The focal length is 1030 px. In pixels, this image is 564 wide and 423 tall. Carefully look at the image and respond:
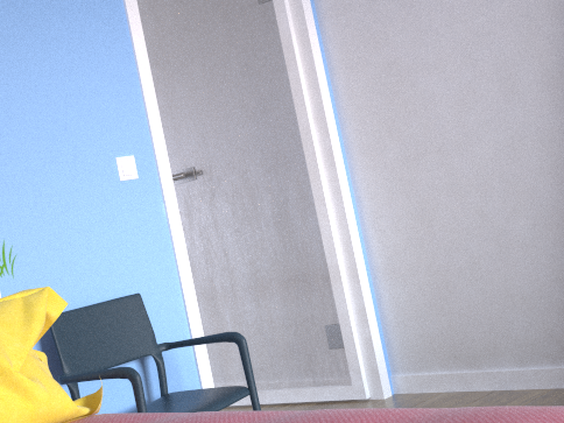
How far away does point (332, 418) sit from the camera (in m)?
1.81

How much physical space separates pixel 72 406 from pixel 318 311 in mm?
2204

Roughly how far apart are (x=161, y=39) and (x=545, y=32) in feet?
6.05

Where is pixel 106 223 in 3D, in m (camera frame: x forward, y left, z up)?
(3.36, 0.58, -0.04)

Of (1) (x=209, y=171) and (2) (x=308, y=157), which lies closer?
(2) (x=308, y=157)

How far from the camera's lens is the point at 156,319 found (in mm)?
3463

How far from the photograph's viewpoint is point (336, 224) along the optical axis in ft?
14.2

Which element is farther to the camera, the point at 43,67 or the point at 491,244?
the point at 491,244

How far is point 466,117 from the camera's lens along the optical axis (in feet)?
13.0

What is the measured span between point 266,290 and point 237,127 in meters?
0.73

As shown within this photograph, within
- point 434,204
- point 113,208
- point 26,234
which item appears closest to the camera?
point 26,234

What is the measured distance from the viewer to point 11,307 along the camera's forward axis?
93.3 inches

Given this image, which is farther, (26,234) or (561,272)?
(561,272)

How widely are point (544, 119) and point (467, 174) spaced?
38 centimetres

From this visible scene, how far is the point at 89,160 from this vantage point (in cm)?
335

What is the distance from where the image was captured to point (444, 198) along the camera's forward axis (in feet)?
13.4

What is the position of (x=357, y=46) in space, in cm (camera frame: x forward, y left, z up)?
(425, -31, 68)

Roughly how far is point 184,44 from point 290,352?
1.47m

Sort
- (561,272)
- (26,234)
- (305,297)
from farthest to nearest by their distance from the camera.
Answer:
(305,297) > (561,272) > (26,234)

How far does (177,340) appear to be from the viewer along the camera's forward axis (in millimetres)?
3519

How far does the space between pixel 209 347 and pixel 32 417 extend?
8.68ft

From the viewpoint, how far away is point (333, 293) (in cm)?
435

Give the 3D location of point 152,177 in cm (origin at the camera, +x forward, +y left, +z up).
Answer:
(354, 45, 12)
